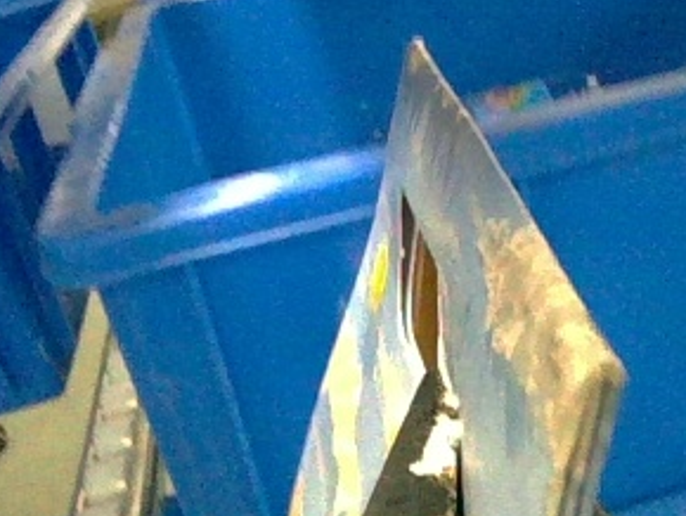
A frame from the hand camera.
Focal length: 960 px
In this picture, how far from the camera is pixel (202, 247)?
About 271 mm from the camera.
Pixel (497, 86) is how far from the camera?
Pixel (497, 86) sits about 639 mm away.
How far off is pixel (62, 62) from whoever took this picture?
Approximately 764 mm.
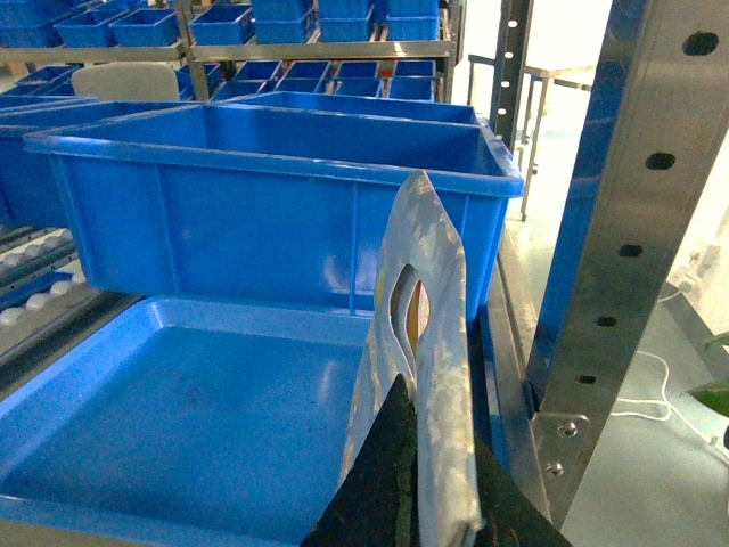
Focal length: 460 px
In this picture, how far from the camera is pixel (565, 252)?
About 278 mm from the camera.
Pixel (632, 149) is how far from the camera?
Pixel (632, 149) sits about 218 mm away.
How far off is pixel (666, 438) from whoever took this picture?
Approximately 1234 mm.
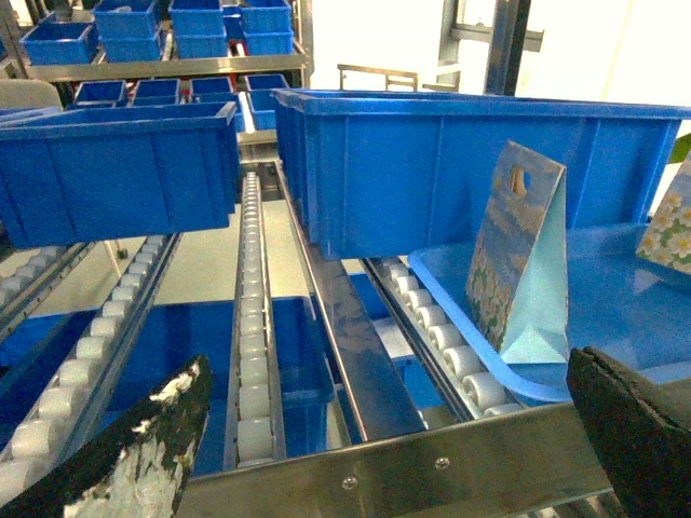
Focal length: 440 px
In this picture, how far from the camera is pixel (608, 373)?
About 88 mm from the camera.
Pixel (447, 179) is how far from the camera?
Pixel (447, 179) sits about 474 mm away.
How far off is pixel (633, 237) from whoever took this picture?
Approximately 532 mm.
